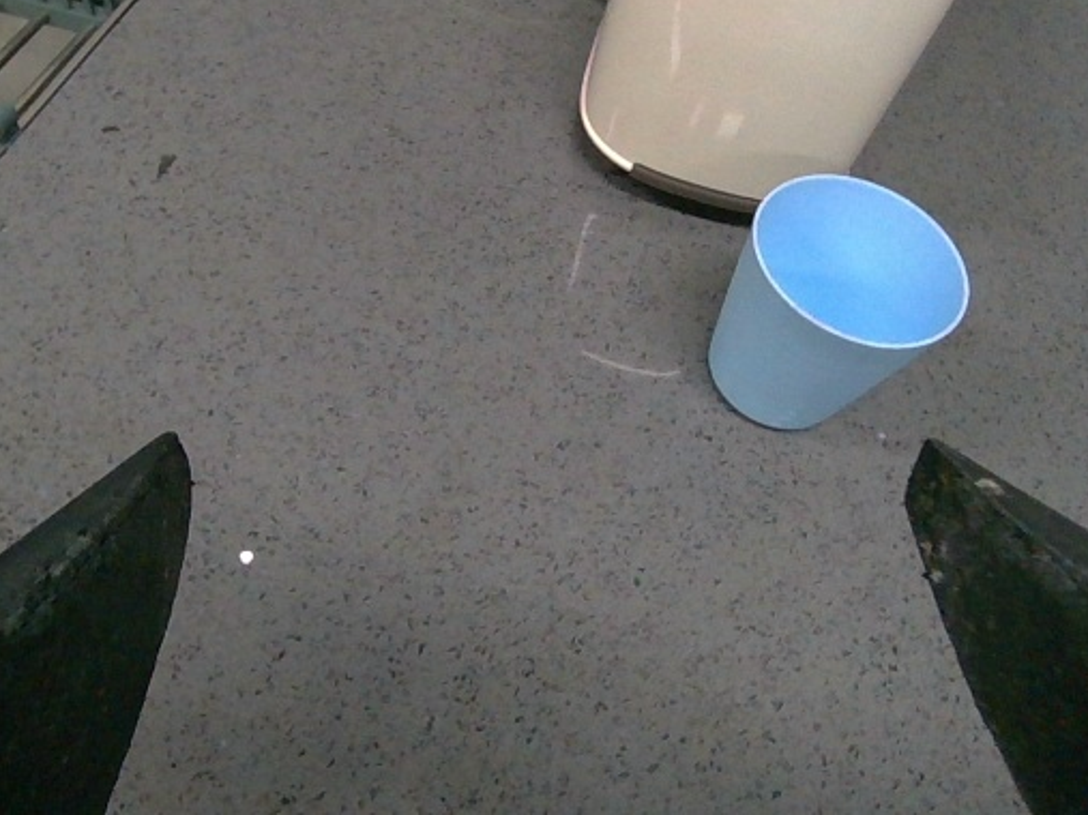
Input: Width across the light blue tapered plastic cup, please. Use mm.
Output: 99 mm.
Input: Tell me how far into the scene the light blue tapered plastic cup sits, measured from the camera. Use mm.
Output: 348 mm.
